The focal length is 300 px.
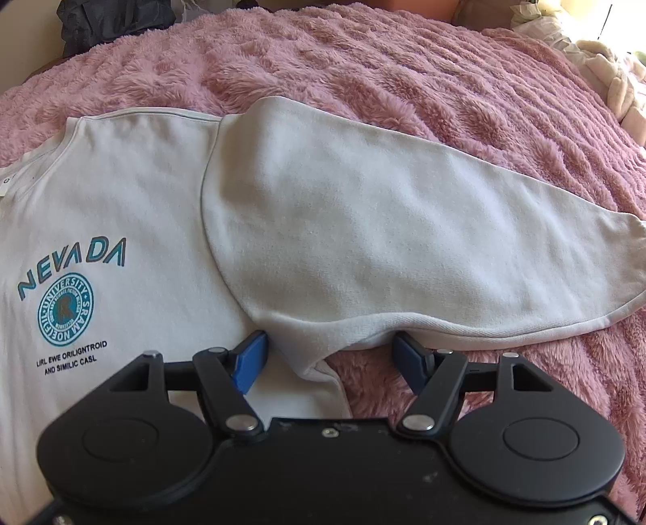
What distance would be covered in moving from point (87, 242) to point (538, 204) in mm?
366

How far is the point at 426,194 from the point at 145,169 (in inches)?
8.52

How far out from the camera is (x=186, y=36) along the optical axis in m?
0.401

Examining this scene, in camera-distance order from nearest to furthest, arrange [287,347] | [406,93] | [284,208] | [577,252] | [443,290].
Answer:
[287,347], [443,290], [284,208], [577,252], [406,93]

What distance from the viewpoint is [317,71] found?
11.57 inches

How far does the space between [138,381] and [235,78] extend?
298mm

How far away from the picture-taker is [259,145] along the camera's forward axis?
7.94 inches

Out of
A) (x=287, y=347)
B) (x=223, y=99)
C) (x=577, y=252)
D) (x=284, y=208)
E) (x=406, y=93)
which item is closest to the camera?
(x=287, y=347)

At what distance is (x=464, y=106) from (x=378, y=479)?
372 millimetres

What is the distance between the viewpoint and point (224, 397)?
6.8 cm

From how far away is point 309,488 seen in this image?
4.2 cm

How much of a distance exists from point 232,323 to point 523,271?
0.191m

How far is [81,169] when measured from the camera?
182 mm

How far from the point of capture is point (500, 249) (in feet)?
0.609

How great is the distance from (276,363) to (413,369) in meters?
0.068

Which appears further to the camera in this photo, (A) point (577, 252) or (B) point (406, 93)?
(B) point (406, 93)

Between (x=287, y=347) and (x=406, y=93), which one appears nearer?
(x=287, y=347)

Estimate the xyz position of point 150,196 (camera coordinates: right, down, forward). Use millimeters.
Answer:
(-130, -48, 185)

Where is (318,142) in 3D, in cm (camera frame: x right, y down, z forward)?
(-0.9, -9.0, 21.2)

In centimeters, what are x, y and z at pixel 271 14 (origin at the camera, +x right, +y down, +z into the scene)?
(-14.1, -59.2, 52.3)

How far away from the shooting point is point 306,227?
0.177 metres

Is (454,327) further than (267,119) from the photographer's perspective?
No

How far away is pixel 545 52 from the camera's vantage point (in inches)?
24.53
